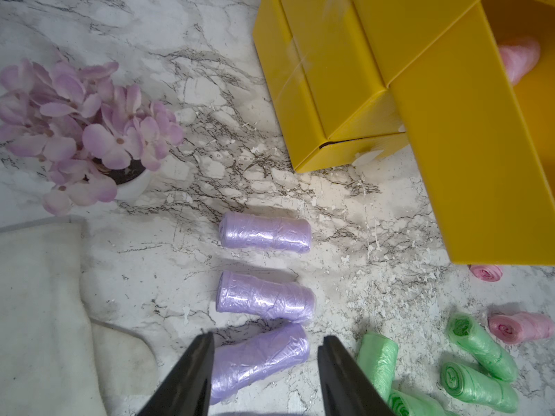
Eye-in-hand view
Query: Please, the length of the lilac roll located at (245,293)?
Result: 10.0 centimeters
Query: I want to know how far the lilac roll located at (245,293) is from the purple roll located at (245,361).
Result: 5.5 centimeters
